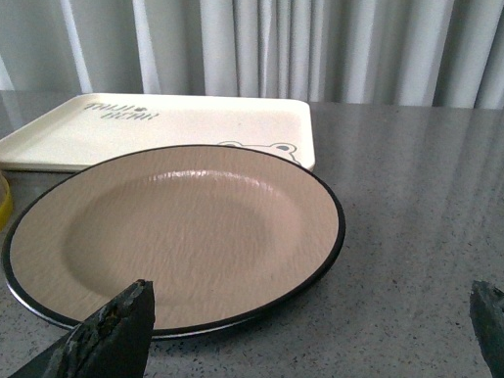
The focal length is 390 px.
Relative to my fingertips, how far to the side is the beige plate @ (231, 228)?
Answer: Approximately 1.6 inches to the left.
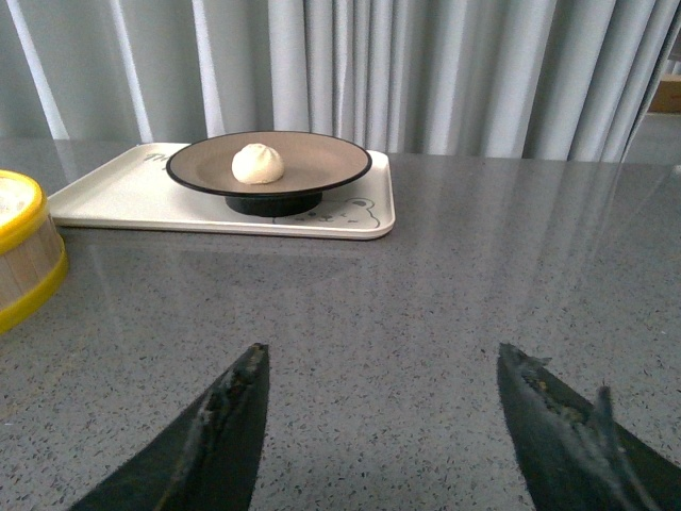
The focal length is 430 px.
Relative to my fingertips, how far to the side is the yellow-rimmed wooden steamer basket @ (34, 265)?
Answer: Approximately 9.4 inches to the left.
